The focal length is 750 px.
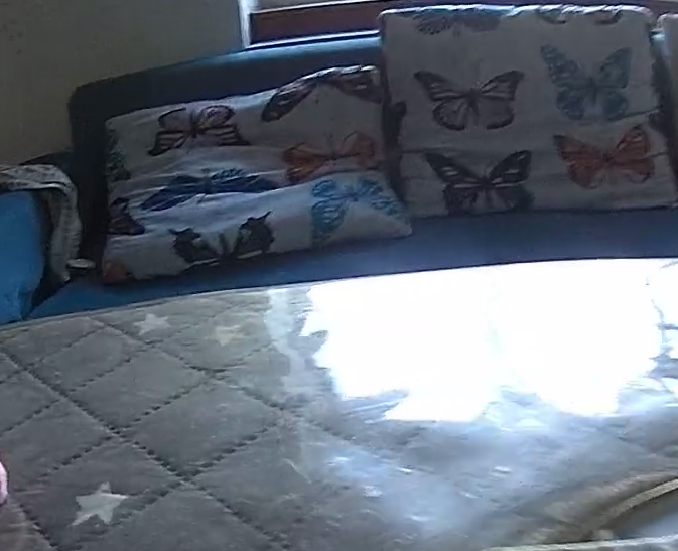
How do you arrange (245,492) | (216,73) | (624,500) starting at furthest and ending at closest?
(216,73) > (245,492) > (624,500)

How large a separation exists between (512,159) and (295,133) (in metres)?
0.455

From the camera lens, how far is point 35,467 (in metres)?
0.289

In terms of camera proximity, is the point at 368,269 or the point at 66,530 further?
the point at 368,269

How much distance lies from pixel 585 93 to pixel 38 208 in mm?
1151

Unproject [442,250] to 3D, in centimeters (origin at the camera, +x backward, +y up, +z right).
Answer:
(-138.4, 4.9, 19.0)

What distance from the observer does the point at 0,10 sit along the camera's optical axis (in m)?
1.701

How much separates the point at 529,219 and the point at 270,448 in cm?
132.9

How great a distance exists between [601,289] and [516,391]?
11.6cm

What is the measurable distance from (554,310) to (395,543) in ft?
0.593

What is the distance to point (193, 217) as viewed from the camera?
1443mm

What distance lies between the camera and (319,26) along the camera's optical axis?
1.963 meters

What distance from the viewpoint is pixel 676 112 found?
1.571 m

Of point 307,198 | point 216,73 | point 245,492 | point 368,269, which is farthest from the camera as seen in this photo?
point 216,73

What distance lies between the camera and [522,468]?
25.2 cm

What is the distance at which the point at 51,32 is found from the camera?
1730 millimetres

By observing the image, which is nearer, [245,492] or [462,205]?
[245,492]

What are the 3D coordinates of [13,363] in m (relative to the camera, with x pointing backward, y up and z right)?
(-0.389, -0.040, -0.182)

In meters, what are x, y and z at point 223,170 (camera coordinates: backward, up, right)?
(-1.541, 0.223, -0.240)

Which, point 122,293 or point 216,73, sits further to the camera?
point 216,73

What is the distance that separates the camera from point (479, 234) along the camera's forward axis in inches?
57.18

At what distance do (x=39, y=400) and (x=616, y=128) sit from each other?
145.9 centimetres

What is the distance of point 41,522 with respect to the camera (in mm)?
254
